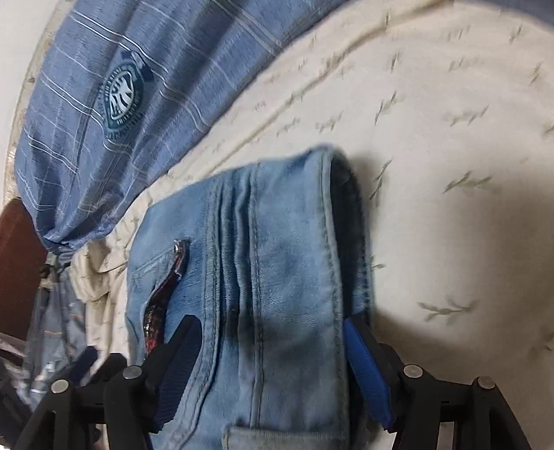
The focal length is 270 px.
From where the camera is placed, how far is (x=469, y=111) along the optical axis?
4.34 inches

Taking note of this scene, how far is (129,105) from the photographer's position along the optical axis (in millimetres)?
361

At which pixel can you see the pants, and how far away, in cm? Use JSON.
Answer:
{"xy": [264, 270], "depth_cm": 12.4}

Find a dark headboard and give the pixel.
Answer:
(7,253)

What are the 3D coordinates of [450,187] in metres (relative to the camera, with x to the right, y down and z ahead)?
(0.081, -0.019, 0.106)

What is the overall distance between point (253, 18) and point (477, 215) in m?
0.36

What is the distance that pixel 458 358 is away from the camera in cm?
7.9

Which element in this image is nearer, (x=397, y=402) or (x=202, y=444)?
(x=397, y=402)

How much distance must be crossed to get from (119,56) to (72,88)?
0.13m

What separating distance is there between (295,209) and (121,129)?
1.358 ft

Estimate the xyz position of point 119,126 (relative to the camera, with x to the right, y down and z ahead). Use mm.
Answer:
(-266, -173, 378)

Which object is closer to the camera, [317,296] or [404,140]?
[317,296]

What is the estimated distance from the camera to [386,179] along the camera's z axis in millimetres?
136

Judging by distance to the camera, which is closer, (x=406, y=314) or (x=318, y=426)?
(x=318, y=426)

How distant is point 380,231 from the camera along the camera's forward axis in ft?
0.43

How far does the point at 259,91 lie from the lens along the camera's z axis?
303 millimetres

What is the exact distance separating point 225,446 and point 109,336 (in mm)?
450

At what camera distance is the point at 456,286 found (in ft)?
0.30

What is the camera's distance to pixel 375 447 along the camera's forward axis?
0.275 ft
